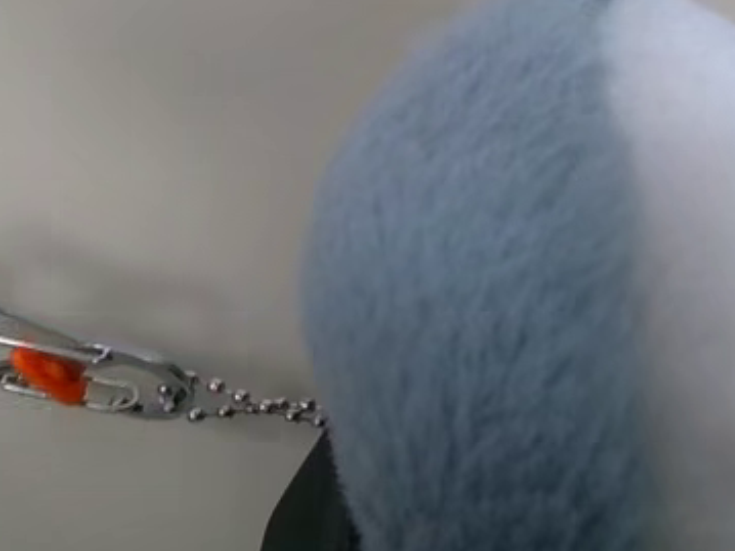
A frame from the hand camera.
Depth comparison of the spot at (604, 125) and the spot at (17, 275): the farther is the spot at (17, 275).
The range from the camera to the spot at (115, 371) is 0.114 meters.
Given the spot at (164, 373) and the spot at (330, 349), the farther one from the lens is the spot at (164, 373).
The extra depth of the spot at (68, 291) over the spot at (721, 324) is 0.066 meters.
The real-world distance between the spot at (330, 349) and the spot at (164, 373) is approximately 0.058 meters.
